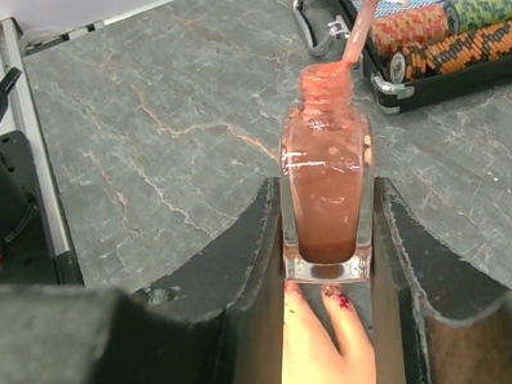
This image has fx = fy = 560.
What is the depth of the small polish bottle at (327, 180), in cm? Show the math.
True span ≈ 4.8 cm
Opposite edges: (327, 64), (327, 282)
Apparent span = 282 - 64 = 218 px
Depth = focal length × true span / apparent span = 560 × 4.8 / 218 = 12.3 cm
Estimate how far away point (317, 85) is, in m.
0.124
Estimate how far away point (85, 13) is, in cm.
68.0
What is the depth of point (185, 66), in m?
0.547
